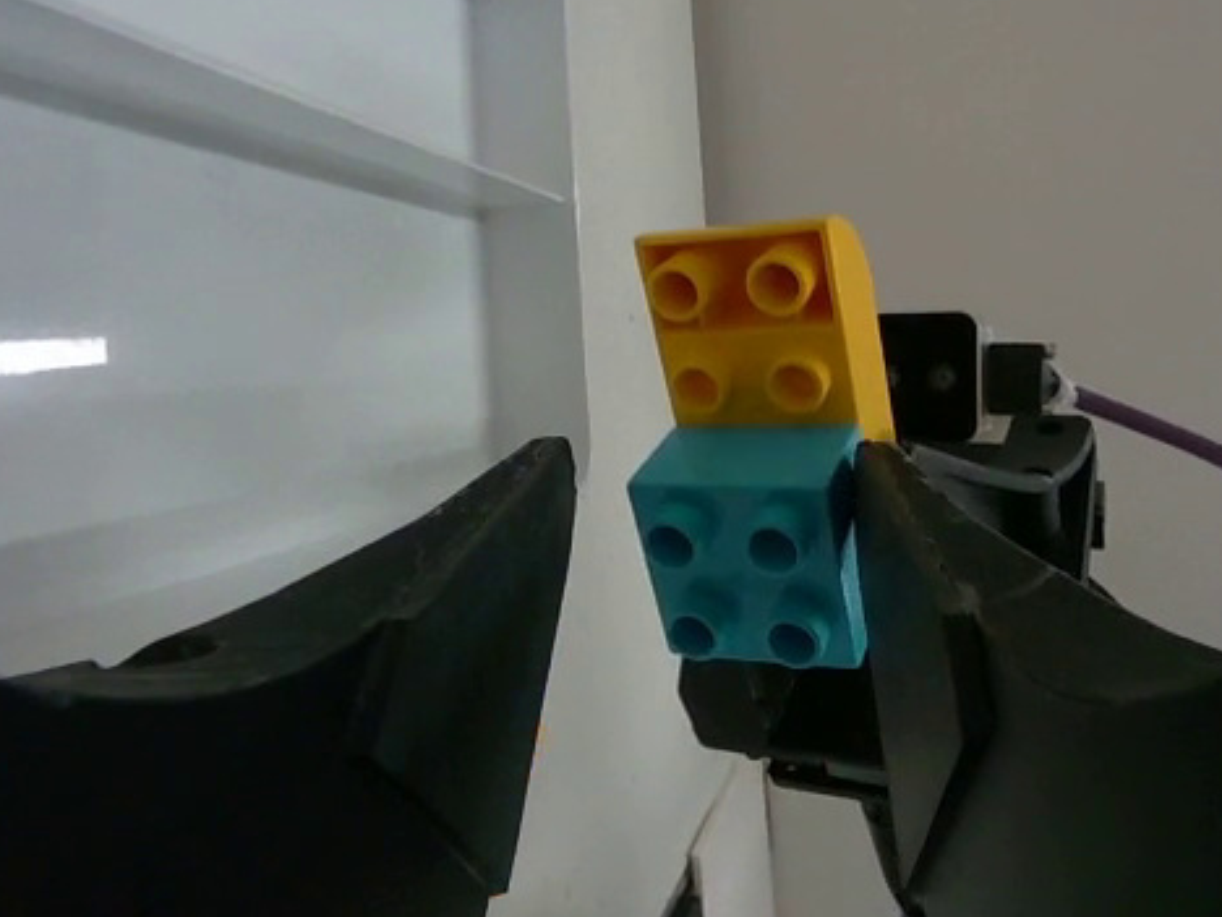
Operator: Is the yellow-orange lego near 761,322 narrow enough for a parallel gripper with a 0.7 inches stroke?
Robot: Nope
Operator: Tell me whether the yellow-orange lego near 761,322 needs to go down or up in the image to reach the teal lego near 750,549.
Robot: Down
